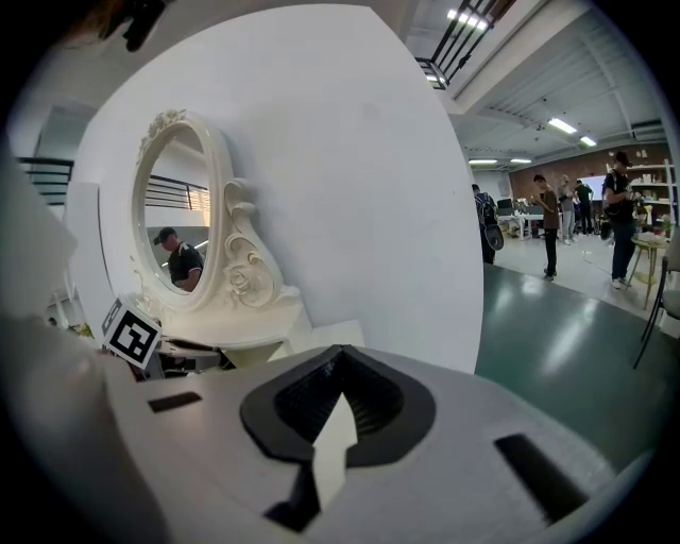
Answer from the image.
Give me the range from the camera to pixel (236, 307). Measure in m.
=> 0.379 meters
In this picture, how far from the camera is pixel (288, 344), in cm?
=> 26.3 centimeters
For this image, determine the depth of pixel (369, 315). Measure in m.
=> 0.426 meters
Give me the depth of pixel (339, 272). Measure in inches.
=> 16.1 inches
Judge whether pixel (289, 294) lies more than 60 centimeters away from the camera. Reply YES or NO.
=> NO
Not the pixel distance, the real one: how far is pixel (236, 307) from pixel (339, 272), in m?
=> 0.296 meters
